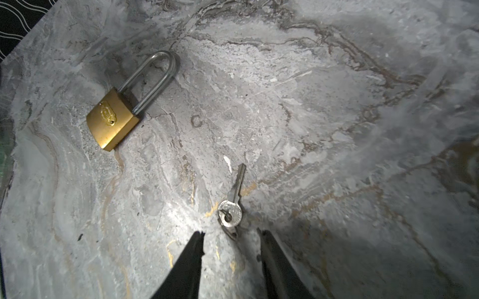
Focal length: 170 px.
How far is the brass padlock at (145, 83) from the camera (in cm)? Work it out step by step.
Physical span ≈ 11.5 cm
Opposite edges: (94, 137), (173, 55)
Apparent span = sqrt((173 - 94)^2 + (137 - 55)^2) = 114 px
Distance = focal length * physical span / apparent span = 170 * 11.5 / 114 = 17.1 cm
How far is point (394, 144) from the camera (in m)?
0.11
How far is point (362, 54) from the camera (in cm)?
13.0
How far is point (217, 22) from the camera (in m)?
0.19
